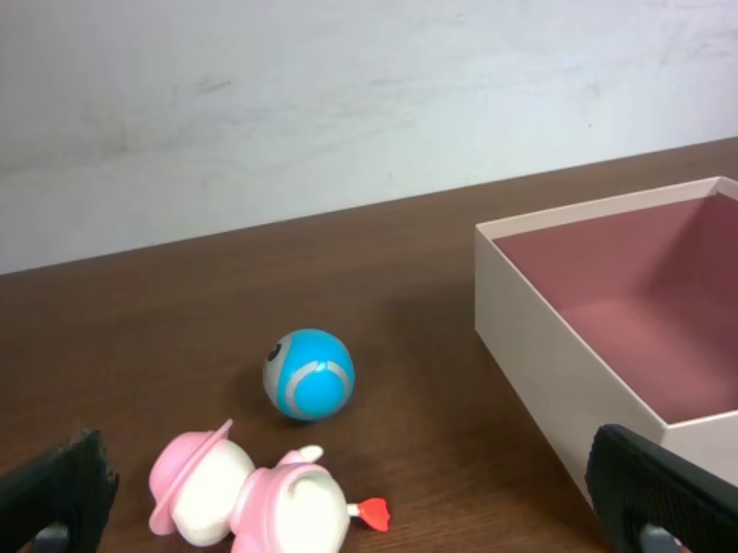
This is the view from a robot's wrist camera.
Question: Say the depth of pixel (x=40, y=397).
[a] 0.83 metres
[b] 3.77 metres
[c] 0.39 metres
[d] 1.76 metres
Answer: c

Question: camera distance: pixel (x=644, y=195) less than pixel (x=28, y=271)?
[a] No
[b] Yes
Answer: b

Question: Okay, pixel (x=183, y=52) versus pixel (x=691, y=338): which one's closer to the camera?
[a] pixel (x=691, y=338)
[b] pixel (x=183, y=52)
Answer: a

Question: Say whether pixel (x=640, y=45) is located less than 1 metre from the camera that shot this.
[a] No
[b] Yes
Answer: b

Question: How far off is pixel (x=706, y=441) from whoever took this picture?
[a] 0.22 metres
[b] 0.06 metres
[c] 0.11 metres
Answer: a

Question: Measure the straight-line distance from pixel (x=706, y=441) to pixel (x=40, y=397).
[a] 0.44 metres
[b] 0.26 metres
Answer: a

